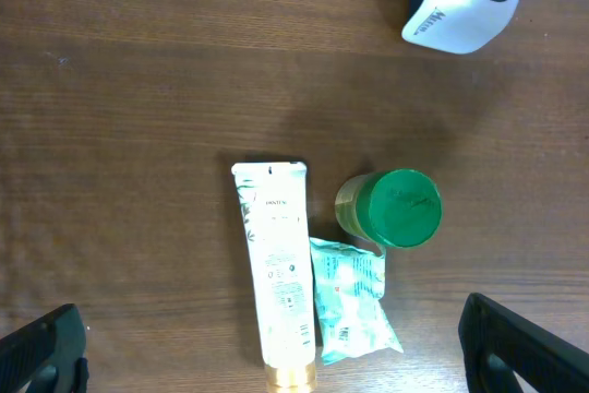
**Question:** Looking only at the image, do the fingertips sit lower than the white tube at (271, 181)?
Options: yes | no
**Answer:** yes

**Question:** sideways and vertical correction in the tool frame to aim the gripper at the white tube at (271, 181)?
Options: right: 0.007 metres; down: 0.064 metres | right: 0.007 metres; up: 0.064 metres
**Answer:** right: 0.007 metres; down: 0.064 metres

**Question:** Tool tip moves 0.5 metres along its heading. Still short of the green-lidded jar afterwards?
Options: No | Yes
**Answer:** No

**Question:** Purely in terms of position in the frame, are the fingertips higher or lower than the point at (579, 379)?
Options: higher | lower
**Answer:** higher

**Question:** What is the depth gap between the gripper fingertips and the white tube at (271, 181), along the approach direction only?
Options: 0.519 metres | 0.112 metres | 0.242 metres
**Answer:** 0.242 metres

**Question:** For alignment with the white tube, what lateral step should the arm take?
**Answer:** right: 0.007 metres

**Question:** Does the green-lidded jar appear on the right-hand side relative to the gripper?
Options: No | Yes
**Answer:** Yes

